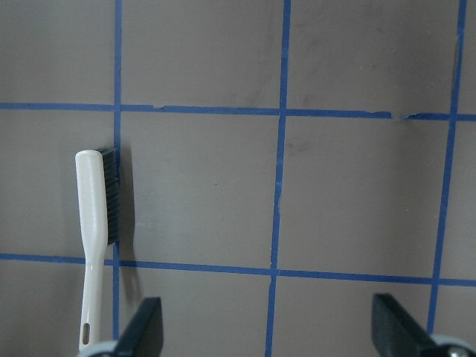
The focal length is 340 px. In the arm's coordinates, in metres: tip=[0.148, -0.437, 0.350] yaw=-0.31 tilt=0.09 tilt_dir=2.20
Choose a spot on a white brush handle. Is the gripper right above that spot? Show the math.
White brush handle: at (90, 170)
Going straight down, the gripper lands at: (265, 207)
Gap right in the picture ≈ -0.238 m
Gap up in the picture ≈ 0.059 m
Picture right, in the arm's axes = (cos(yaw), sin(yaw)) = (cos(-0.31), sin(-0.31)) = (0.952, -0.305)
Picture up, in the arm's axes = (-sin(yaw), cos(yaw)) = (0.305, 0.952)
Move = gap right * picture right + gap up * picture up = -0.238 * (0.952, -0.305) + 0.059 * (0.305, 0.952) = (-0.209, 0.129) m
New position = tip + move = (0.148, -0.437) + (-0.209, 0.129) = (-0.061, -0.308) m
Distance to move = sqrt((-0.209)^2 + 0.129^2) = 0.246 m
Lined up (within 0.02 m)? 0.246 >= 0.02, so no
